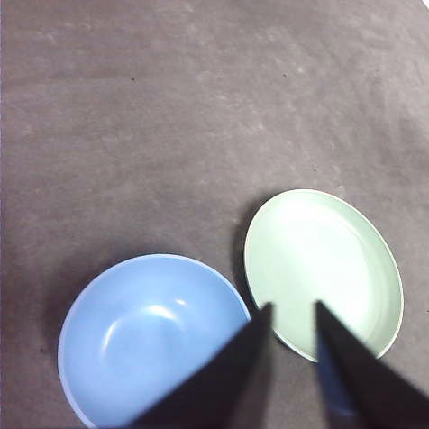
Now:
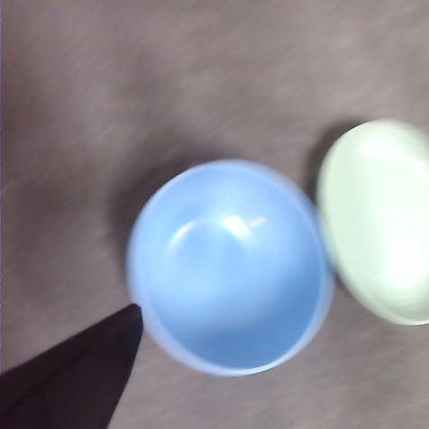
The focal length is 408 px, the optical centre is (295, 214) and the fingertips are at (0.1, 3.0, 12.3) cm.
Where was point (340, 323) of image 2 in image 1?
[286, 382]
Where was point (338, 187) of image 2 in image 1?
[264, 256]
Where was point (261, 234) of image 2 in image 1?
[191, 315]
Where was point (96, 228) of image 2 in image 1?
[38, 339]
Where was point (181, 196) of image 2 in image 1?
[105, 295]
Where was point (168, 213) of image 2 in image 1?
[95, 314]
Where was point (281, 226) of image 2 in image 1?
[208, 302]
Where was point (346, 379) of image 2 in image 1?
out of view
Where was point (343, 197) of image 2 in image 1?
[271, 263]
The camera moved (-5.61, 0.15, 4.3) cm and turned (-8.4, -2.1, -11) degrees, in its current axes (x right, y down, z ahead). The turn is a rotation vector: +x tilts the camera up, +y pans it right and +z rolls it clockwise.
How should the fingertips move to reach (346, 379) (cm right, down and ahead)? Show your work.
Same point in image 1: out of view, so can't triangulate
Depth ≈ 35.0 cm
Right of the camera = (x - centre x) * depth / focal length = (346 - 295) * 35.0 / 408 = 4.4 cm
Down from the camera = (y - centre y) * depth / focal length = (379 - 214) * 35.0 / 408 = 14.2 cm
From the fingertips = (right, down, depth) - fingertips = (4.4, 14.2, 35.0) - (0.1, 3.0, 12.3) = (4.3, 11.2, 22.7) cm
Between the fingers? no
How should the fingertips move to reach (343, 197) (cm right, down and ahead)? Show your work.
Same point in image 1: (271, 263)
Lens distortion: small
With the camera's turn undone = (271, 263) rotated by (8.4, 2.1, 11) degrees = (283, 199)
Disparity in x = 283 - 343 = -60 px
Pixels from centre = 283 - 295 = -12 px
Depth = (focal length * move right - pixels from centre * move ahead) / disparity = (408 * (-5.61) - (-12) * 4.3) / (-60) = (-2288.88 - (-51.6)) / (-60) = -2237.28 / (-60) = 37.3 cm
Right of the camera = (x - centre x) * depth / focal length = (343 - 295) * 37.3 / 408 = 4.4 cm
Down from the camera = (y - centre y) * depth / focal length = (197 - 214) * 37.3 / 408 = -1.6 cm
From the fingertips = (right, down, depth) - fingertips = (4.4, -1.6, 37.3) - (0.1, 3.0, 12.3) = (4.3, -4.6, 25.0) cm
Between the fingers? no
